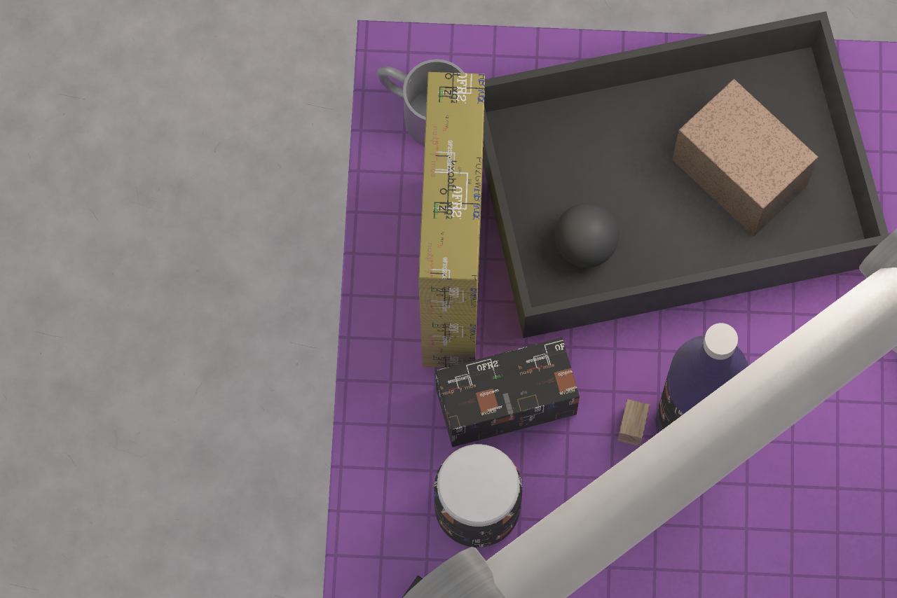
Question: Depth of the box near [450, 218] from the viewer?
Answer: approx. 2.41m

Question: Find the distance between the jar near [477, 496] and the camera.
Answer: approx. 2.53m

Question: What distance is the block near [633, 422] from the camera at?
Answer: approx. 2.62m

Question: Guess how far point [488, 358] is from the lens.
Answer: approx. 2.60m

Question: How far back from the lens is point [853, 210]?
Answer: approx. 2.72m

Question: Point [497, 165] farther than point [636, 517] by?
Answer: approx. 0.59m

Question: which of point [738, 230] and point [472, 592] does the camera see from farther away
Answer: point [738, 230]

